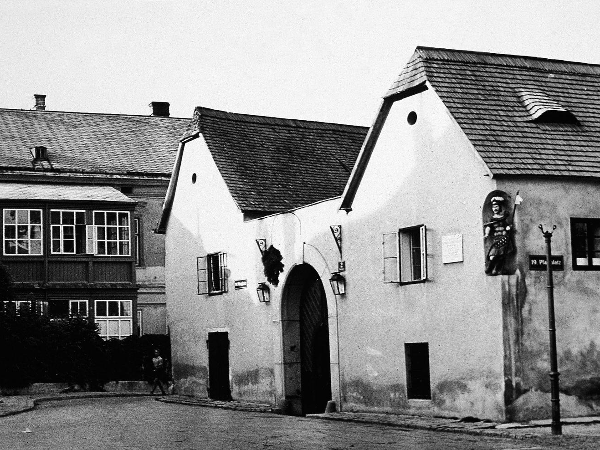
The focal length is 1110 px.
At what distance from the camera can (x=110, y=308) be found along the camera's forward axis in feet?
122

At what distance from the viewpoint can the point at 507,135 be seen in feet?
67.7

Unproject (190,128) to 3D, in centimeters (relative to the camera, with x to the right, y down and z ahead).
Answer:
(-316, -279, 3207)

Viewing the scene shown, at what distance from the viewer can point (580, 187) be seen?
20.5 meters

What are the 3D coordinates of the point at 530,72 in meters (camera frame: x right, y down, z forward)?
(4.75, -3.15, 22.94)

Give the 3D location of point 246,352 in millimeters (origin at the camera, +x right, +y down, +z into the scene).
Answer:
(-1377, 3261, 28518)

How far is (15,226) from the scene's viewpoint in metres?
36.1

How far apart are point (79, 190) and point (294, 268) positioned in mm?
14576

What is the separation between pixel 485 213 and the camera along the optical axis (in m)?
19.9

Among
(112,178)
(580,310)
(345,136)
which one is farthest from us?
(112,178)

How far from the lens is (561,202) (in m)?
20.3

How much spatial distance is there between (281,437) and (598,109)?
383 inches

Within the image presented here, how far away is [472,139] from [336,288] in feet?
18.5

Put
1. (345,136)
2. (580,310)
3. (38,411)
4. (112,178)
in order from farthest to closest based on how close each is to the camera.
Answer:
(112,178) > (345,136) > (38,411) > (580,310)

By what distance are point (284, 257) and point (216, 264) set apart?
4316 millimetres

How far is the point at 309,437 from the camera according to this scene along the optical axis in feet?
57.6

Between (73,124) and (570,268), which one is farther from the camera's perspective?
(73,124)

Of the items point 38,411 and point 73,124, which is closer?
point 38,411

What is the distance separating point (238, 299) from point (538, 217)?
434 inches

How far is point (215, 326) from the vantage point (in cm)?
3027

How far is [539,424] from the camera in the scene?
731 inches

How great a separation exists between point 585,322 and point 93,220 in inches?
826

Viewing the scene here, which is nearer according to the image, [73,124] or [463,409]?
[463,409]
